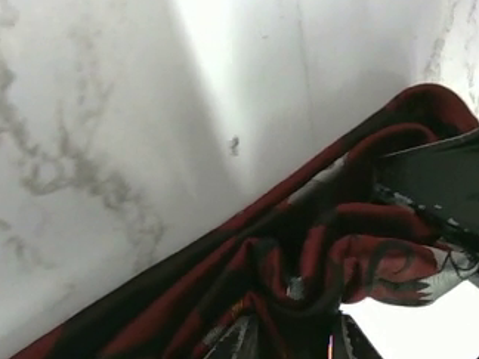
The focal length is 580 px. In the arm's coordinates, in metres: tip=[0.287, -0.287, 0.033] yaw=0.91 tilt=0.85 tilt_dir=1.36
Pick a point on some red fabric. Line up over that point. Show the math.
Red fabric: pixel (312, 248)
Going straight down, the gripper lands at: (293, 326)
Offset right in the image ≈ 0.013 m
Offset up in the image ≈ 0.015 m
Image right, in the arm's axes = (cos(yaw), sin(yaw)) = (cos(0.91), sin(0.91)) = (0.614, 0.790)
Image up, in the arm's axes = (-sin(yaw), cos(yaw)) = (-0.790, 0.614)
Move = offset right · image right + offset up · image up = 0.013 · (0.614, 0.790) + 0.015 · (-0.790, 0.614) = (-0.004, 0.019) m
Target = tip + move = (0.287, -0.287) + (-0.004, 0.019) = (0.283, -0.268) m
Length of the move = √((-0.004)² + 0.019²) = 0.019 m
Lined up to begin with (within 0.02 m)? 0.019 < 0.02, so yes
